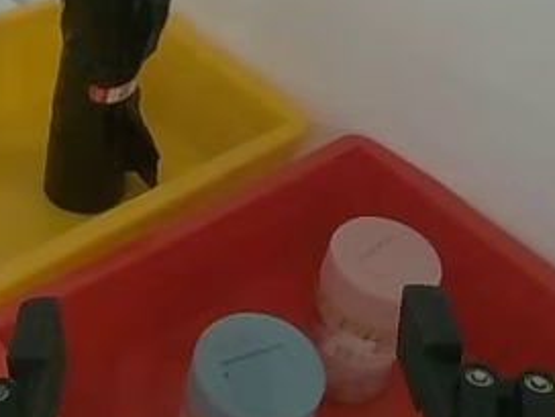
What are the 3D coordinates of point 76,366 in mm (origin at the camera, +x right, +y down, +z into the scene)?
(-90, 70, 356)

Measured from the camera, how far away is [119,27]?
1.166 ft

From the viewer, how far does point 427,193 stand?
419mm

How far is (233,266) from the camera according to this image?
402mm

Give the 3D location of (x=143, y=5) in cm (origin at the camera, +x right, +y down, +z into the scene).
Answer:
(-6.0, -9.1, 35.2)

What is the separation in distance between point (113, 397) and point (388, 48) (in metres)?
0.221

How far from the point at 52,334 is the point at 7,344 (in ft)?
0.513

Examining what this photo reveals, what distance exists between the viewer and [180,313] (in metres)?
0.393

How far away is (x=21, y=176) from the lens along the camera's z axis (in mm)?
452

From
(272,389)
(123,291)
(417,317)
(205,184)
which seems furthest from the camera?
(205,184)

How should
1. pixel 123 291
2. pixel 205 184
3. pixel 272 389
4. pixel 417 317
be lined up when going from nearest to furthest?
pixel 417 317 < pixel 272 389 < pixel 123 291 < pixel 205 184

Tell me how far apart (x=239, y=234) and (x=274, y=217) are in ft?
0.077

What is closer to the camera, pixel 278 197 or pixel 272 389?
pixel 272 389

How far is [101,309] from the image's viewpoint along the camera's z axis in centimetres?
34.2

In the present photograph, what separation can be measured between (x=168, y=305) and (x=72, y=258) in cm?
6.2

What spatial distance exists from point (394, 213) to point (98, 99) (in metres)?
0.165

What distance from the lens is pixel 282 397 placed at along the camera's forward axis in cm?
29.3

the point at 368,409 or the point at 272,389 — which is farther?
the point at 368,409

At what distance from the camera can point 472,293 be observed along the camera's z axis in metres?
0.418

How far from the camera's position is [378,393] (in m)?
0.396

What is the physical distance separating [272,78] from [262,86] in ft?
0.087

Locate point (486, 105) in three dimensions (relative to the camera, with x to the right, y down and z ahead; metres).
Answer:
(0.101, -0.051, 0.400)
